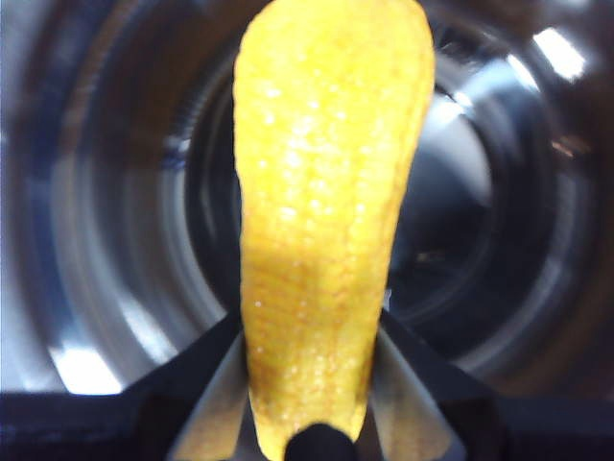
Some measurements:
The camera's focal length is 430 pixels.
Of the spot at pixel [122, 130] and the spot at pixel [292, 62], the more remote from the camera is the spot at pixel [122, 130].
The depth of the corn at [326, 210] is 8.9cm.
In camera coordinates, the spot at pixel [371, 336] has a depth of 10.4cm.
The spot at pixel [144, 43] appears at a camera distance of 17.1cm.
